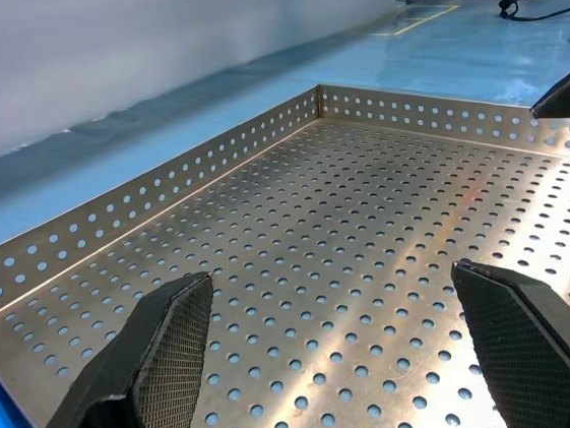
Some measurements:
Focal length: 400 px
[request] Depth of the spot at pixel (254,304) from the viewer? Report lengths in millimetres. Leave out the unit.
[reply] 229
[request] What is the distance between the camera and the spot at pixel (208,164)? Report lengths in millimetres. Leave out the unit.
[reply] 356
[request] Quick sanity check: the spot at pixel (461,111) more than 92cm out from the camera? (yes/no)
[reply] No.
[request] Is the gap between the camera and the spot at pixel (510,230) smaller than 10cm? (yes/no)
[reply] No.
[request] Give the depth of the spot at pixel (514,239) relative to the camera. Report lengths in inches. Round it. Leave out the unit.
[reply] 10
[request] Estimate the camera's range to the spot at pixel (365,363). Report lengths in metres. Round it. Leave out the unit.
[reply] 0.19
